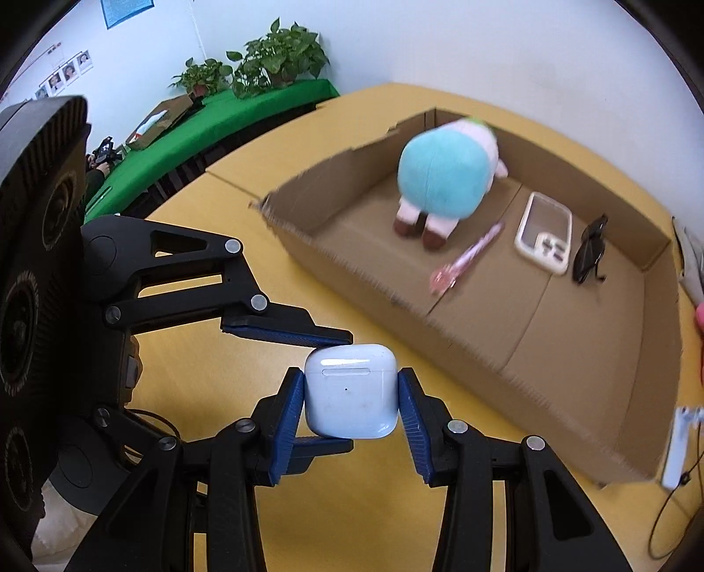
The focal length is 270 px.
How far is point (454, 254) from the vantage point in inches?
10.67

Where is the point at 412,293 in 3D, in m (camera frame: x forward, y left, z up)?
(0.254, -0.061, 0.009)

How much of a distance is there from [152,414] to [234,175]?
432mm

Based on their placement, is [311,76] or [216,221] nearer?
[216,221]

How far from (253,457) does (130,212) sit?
1.113 meters

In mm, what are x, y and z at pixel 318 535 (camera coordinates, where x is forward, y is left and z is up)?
(152, 23, -181)

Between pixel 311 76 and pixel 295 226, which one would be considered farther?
pixel 311 76

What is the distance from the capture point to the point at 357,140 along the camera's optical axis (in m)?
0.452

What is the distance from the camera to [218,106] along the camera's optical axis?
918mm

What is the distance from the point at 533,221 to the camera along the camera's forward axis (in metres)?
0.275

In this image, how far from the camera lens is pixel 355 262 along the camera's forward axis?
0.281 m

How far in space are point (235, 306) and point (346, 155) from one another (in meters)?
0.258

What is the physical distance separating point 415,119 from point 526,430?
410 millimetres

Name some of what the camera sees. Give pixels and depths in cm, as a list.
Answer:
- white phone case (546, 233): 25.9 cm
- yellow wooden table (352, 506): 16.5 cm
- open cardboard box (506, 352): 21.0 cm
- green-covered counter (211, 123): 73.5 cm
- round teal plush toy (445, 176): 23.2 cm

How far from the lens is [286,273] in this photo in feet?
0.960

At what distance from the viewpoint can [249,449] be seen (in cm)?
6.9

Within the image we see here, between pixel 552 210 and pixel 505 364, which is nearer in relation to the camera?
pixel 505 364

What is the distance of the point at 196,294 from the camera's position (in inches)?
3.68
